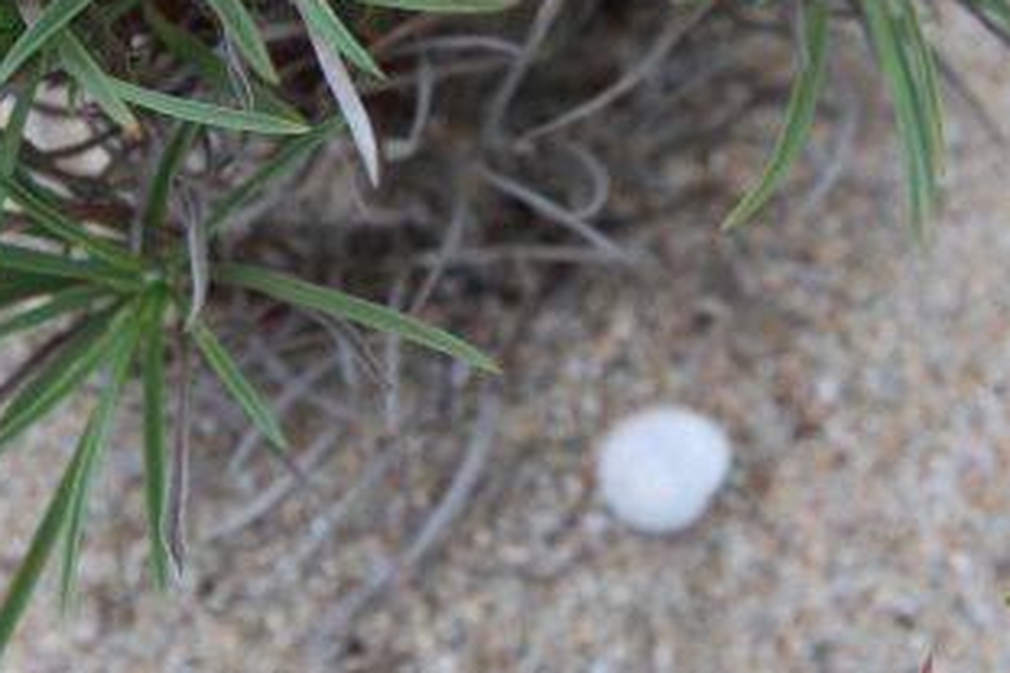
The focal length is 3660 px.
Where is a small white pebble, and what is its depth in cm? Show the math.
Pixel: (664, 466)
Edges: (608, 505), (722, 427)
Span in the image = sqrt((722 - 608)^2 + (505 - 427)^2) = 138 px
Actual span ≈ 1.2 cm
Distance from the camera = focal length * actual span / span in the image = 3660 * 1.2 / 138 = 31.8 cm
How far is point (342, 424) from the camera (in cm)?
32.6
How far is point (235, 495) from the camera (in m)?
0.326
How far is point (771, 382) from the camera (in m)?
0.329
